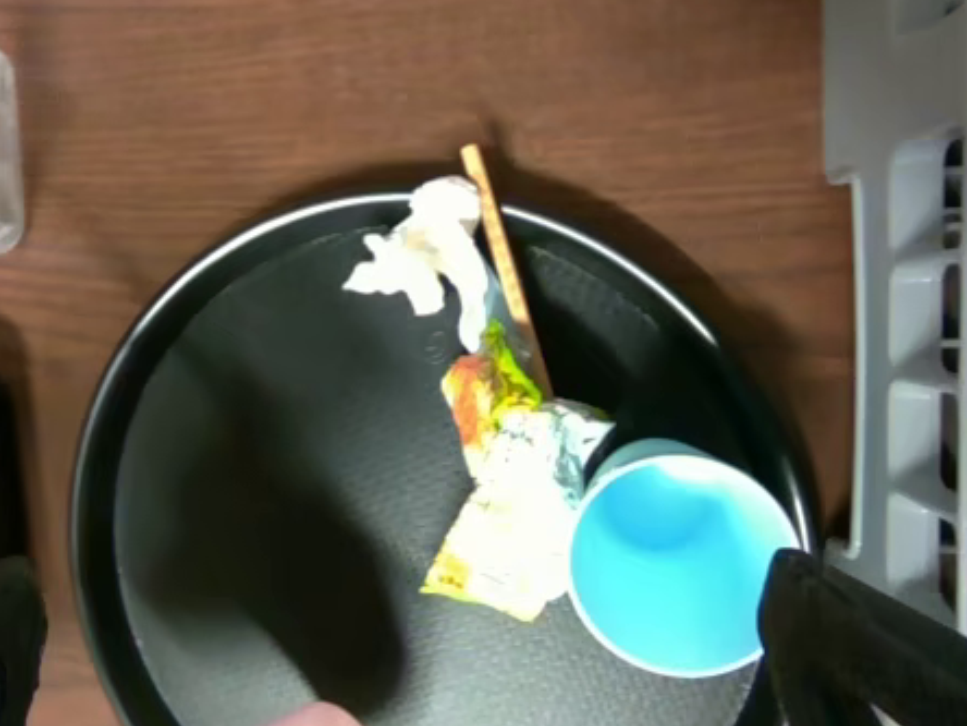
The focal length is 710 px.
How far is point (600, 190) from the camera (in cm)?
31.9
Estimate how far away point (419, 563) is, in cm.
34.8
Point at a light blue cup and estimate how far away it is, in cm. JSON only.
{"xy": [684, 528], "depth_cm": 30.8}
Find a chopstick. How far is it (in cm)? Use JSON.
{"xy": [473, 158], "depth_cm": 30.0}
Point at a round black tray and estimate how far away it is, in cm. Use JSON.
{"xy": [273, 487], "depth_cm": 36.4}
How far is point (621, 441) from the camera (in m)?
0.320
